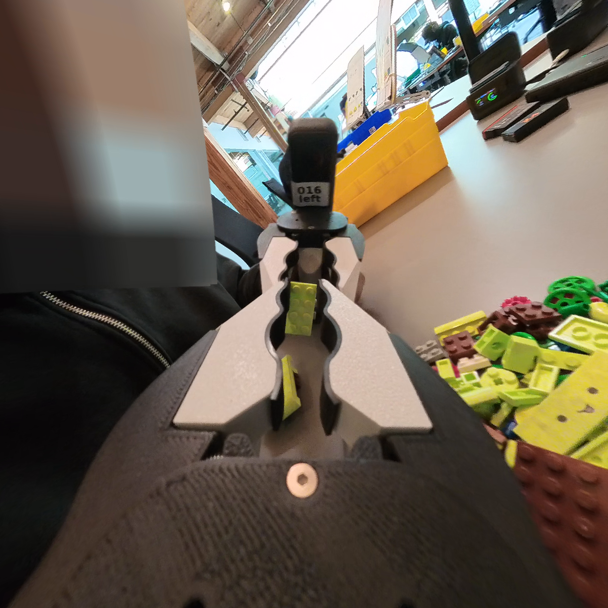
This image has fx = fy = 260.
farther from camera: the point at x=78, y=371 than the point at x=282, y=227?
No.

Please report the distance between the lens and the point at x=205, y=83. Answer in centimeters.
The point at x=205, y=83 sits about 460.6 cm away.

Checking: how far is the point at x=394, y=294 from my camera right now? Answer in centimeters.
I'd estimate 26.1 cm.

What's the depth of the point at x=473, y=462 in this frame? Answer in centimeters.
It's roughly 5.6 cm from the lens.

